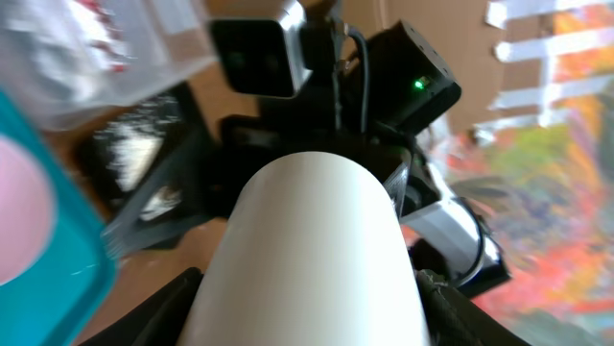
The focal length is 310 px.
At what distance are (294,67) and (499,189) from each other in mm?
927

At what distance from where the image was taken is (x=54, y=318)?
0.30 metres

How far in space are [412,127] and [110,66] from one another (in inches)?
15.22

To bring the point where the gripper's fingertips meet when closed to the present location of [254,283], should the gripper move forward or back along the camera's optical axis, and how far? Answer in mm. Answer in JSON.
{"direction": "back", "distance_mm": 28}

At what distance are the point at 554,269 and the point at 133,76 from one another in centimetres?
123.7

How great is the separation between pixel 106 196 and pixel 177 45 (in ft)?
1.04

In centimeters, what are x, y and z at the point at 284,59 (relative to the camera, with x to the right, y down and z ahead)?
(-1.1, -5.1, 13.9)

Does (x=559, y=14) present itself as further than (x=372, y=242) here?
Yes

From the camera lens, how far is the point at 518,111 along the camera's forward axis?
78.4 centimetres

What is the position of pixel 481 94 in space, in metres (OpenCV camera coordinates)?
(0.434, -0.199, 0.776)

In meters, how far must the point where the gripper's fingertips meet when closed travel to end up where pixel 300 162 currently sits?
0.04

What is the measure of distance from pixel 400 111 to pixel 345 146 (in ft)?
0.28

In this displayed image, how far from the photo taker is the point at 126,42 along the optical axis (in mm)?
468

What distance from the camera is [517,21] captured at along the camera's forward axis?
0.70 meters

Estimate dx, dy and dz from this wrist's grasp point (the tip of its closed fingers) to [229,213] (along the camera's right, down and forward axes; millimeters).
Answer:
(-51, -7, 113)

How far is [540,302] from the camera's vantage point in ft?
3.36

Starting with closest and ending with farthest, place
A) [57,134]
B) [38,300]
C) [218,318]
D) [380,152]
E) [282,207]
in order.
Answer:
[218,318]
[282,207]
[380,152]
[38,300]
[57,134]

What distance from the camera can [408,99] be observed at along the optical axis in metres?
0.21

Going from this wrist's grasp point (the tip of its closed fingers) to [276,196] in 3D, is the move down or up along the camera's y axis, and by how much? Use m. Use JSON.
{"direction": "up", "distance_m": 0.027}

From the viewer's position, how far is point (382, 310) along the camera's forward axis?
0.211 ft

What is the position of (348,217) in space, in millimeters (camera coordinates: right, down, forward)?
(11, 12, 84)

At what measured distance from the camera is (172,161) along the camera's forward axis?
161 millimetres

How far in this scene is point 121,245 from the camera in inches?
5.48

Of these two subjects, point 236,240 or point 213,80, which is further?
point 213,80

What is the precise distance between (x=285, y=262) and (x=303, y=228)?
0.037 feet

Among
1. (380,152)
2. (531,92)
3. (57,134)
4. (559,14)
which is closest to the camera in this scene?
(380,152)

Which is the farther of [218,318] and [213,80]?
[213,80]
